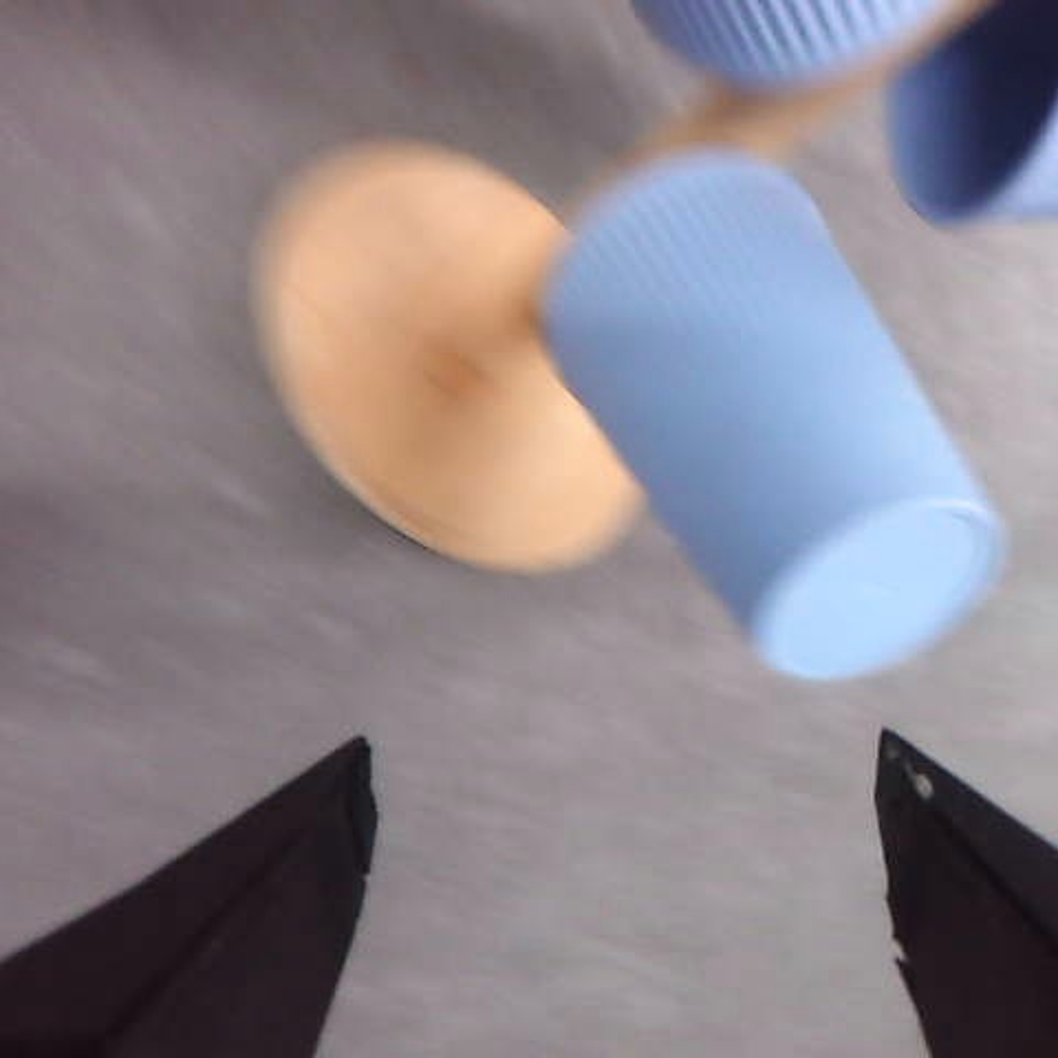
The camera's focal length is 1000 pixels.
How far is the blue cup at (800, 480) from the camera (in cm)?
22.6
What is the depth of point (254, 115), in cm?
33.8
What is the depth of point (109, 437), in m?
0.281
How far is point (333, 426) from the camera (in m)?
0.313
